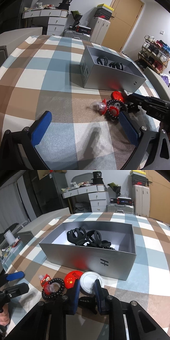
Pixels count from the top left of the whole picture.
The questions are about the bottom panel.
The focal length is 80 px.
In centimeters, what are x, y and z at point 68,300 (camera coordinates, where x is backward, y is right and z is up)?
(-7.1, -1.7, -4.5)

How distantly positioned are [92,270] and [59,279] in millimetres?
64

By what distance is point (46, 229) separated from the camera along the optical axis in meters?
0.407

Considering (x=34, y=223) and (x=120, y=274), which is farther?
(x=34, y=223)

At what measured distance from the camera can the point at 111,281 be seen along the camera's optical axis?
5.14 inches

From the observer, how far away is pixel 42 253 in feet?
0.776

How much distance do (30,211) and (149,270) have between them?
10.836 feet

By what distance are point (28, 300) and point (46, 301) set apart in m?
0.058

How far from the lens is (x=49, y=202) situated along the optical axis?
1.661 meters

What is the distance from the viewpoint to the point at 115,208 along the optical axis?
108.3cm

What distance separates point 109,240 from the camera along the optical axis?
0.191 m

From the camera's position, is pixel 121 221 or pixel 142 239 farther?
pixel 121 221

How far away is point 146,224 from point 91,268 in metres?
0.331

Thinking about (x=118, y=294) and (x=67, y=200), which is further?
(x=67, y=200)

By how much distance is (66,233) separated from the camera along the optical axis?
232mm

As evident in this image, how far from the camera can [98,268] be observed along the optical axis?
129 mm

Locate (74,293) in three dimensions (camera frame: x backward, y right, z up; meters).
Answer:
(-0.083, -0.012, -0.043)
